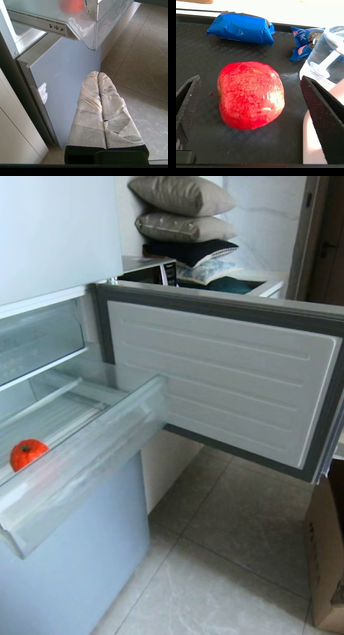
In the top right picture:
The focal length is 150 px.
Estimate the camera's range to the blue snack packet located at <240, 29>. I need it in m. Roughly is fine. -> ~0.26 meters.
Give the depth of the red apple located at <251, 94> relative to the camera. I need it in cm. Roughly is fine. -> ~16 centimeters.
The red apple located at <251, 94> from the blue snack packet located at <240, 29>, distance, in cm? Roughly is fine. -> ~16 centimeters.
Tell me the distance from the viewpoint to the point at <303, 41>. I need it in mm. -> ~267 millimeters.
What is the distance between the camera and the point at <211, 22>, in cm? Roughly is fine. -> ~32 centimeters.
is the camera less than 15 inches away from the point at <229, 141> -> Yes.
